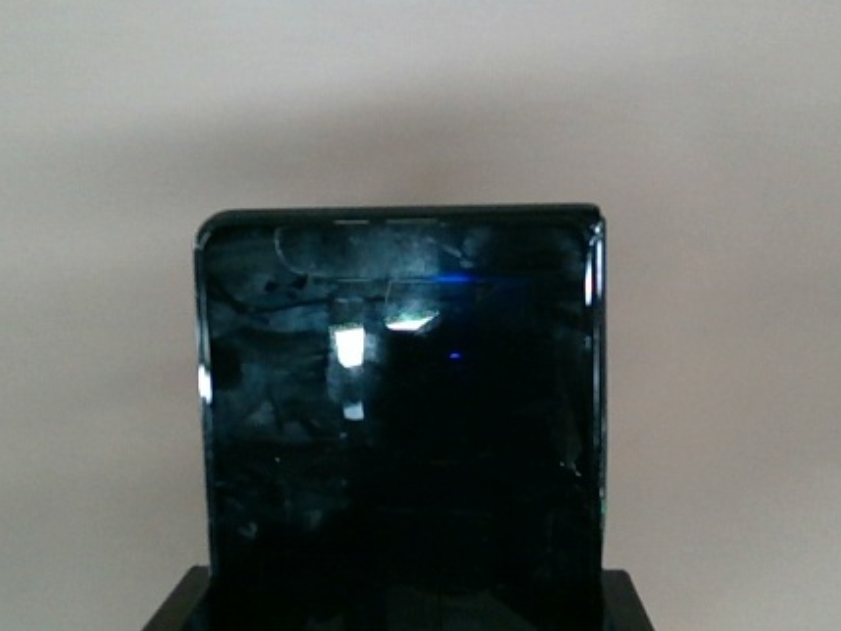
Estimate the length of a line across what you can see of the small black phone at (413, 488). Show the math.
Physical size: about 7.4 cm
Edges: (209, 488), (602, 488)
Size in the image = 602 - 209 = 393 px
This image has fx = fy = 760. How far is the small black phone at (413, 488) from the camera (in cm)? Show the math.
Distance = focal length * physical size / size in the image = 760 * 7.4 / 393 = 14.3 cm
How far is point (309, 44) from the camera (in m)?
0.273
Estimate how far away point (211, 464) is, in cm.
14.4
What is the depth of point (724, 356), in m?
0.335
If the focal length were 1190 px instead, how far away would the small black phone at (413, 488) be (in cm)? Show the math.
Distance = focal length * physical size / size in the image = 1190 * 7.4 / 393 = 22.4 cm
